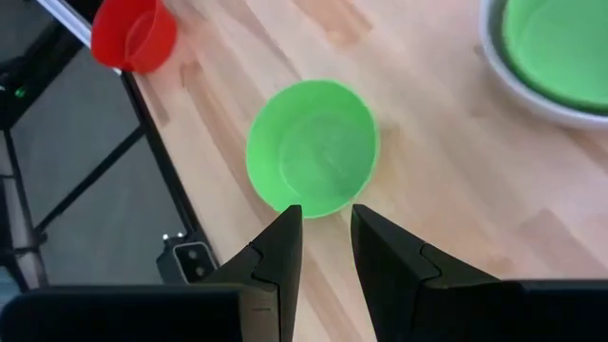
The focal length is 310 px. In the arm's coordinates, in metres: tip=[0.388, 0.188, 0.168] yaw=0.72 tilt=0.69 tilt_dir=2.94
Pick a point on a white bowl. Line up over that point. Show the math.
White bowl: at (552, 110)
Spot straight below the gripper: (407, 223)
Gap right in the image ≈ 0.094 m
Gap up in the image ≈ 0.063 m
Image right, in the arm's axes = (cos(yaw), sin(yaw)) = (cos(0.72), sin(0.72)) = (0.752, 0.659)
Image up, in the arm's axes = (-sin(yaw), cos(yaw)) = (-0.659, 0.752)
Move = gap right × image right + gap up × image up = 0.094 × (0.752, 0.659) + 0.063 × (-0.659, 0.752) = (0.029, 0.109) m
Target = tip + move = (0.388, 0.188) + (0.029, 0.109) = (0.417, 0.297) m
Distance to move = √(0.029² + 0.109²) = 0.113 m
Lined up to begin with (within 0.02 m)? 0.113 ≥ 0.02, so no
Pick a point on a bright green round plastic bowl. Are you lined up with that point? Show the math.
Bright green round plastic bowl: at (313, 142)
Spot straight below the gripper: (407, 223)
Gap right in the image ≈ -0.084 m
Gap up in the image ≈ 0.079 m
Image right, in the arm's axes = (cos(yaw), sin(yaw)) = (cos(0.72), sin(0.72)) = (0.752, 0.659)
Image up, in the arm's axes = (-sin(yaw), cos(yaw)) = (-0.659, 0.752)
Move = gap right × image right + gap up × image up = -0.084 × (0.752, 0.659) + 0.079 × (-0.659, 0.752) = (-0.115, 0.004) m
Target = tip + move = (0.388, 0.188) + (-0.115, 0.004) = (0.273, 0.192) m
Distance to move = √((-0.115)² + 0.004²) = 0.115 m
Lined up (within 0.02 m)? 0.115 ≥ 0.02, so no
